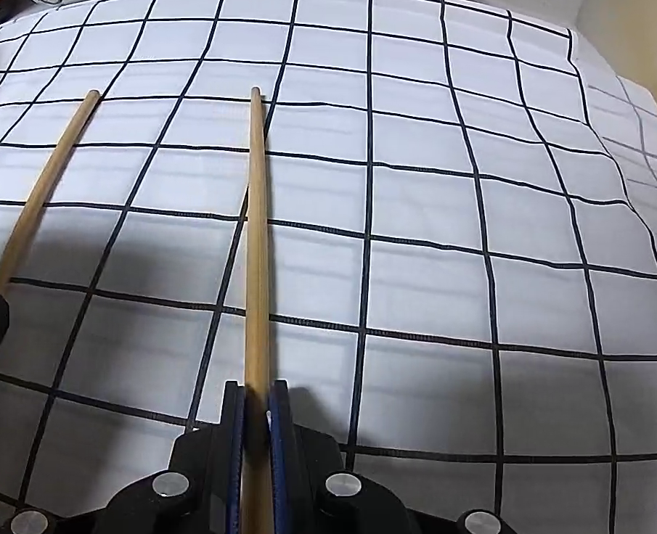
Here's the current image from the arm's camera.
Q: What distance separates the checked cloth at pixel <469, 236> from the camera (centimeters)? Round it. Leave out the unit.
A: 17
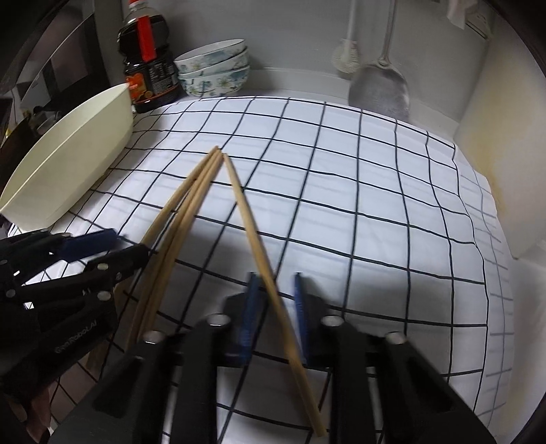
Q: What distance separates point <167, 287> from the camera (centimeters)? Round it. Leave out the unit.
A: 12
